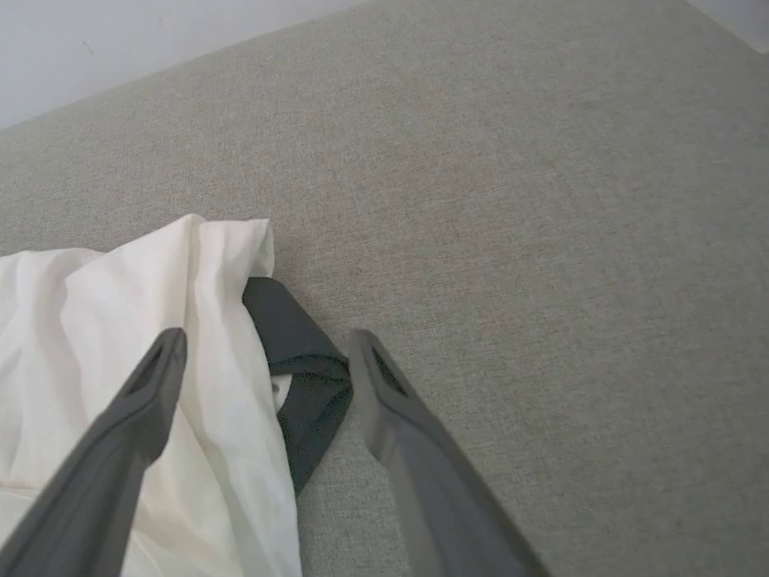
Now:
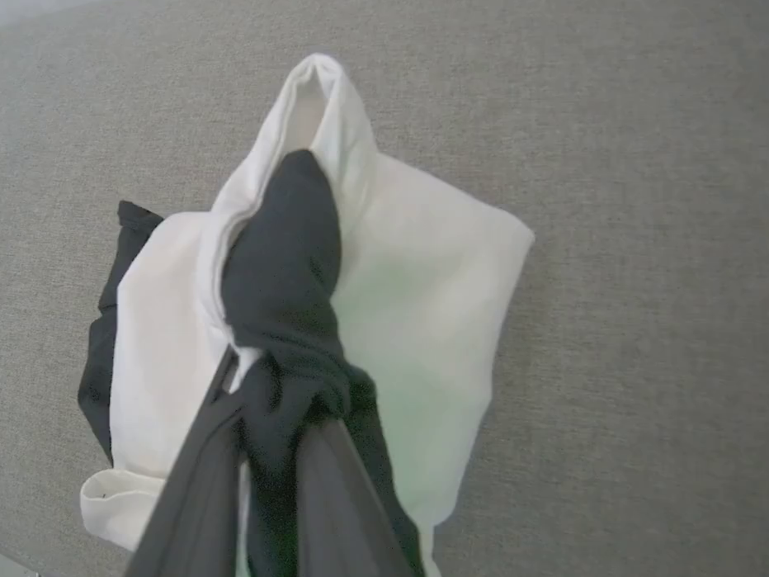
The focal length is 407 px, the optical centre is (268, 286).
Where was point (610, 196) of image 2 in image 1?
[323, 179]
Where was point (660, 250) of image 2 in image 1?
[358, 202]
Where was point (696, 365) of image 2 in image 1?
[393, 266]
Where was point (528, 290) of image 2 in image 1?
[277, 250]
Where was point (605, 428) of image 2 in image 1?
[342, 327]
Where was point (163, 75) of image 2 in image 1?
[16, 178]
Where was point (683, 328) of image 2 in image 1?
[380, 246]
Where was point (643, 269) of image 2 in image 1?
[348, 217]
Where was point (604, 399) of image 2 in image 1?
[337, 307]
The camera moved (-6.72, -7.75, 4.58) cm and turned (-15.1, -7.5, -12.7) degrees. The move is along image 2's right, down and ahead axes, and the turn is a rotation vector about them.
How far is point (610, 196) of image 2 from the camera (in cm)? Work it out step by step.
In image 1: (323, 179)
Lens distortion: too large to triangulate
Estimated depth ~ 17.8 cm
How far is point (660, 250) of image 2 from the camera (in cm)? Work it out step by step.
In image 1: (358, 202)
Lens distortion: too large to triangulate
Estimated depth ~ 16.6 cm
